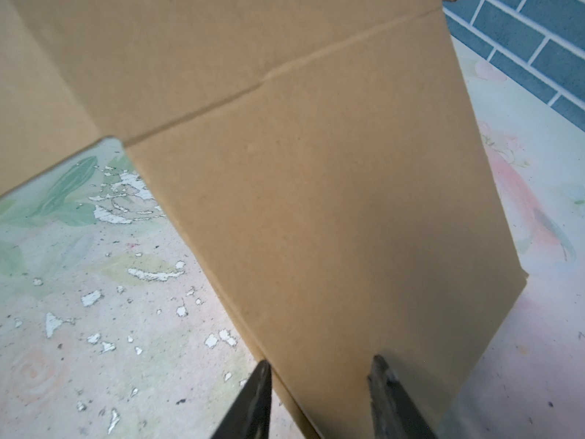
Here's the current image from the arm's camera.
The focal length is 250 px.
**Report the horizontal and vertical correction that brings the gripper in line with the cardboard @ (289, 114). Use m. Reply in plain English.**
The move is 0.009 m to the left and 0.082 m up.

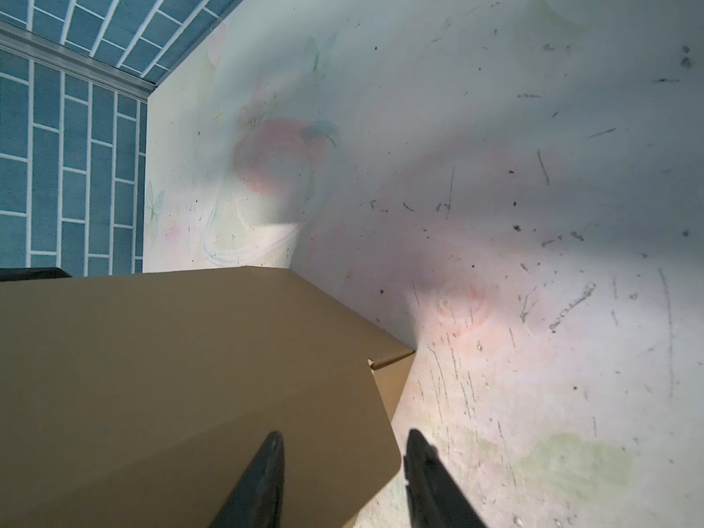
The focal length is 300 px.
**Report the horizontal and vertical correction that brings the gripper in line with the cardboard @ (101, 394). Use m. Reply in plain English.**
The move is 0.086 m to the left and 0.003 m up.

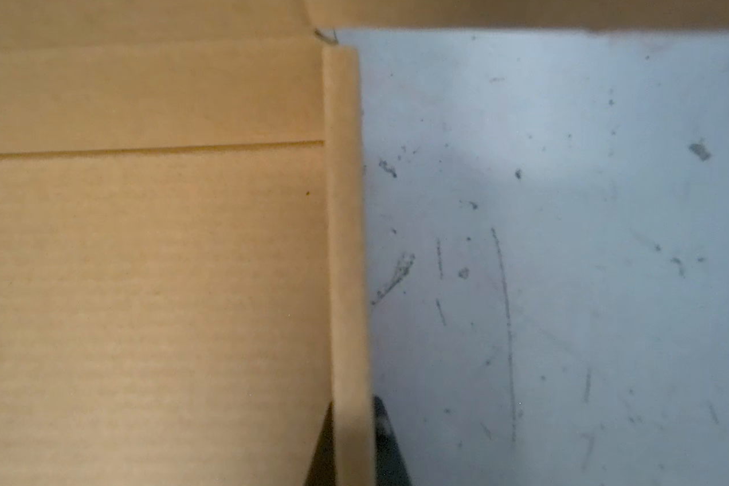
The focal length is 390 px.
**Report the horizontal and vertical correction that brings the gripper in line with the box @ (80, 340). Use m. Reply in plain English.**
The move is 0.072 m to the left and 0.010 m up.

